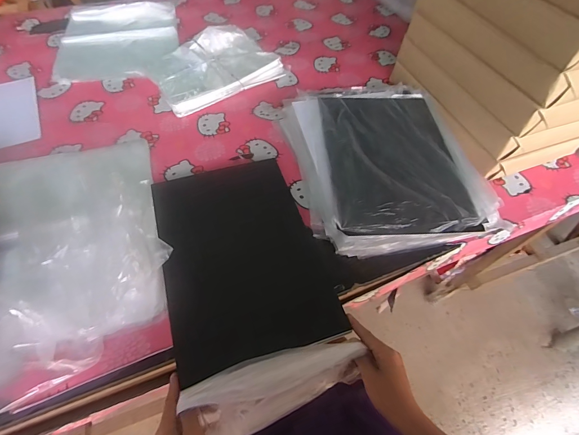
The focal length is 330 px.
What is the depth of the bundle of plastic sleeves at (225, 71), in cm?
87.0
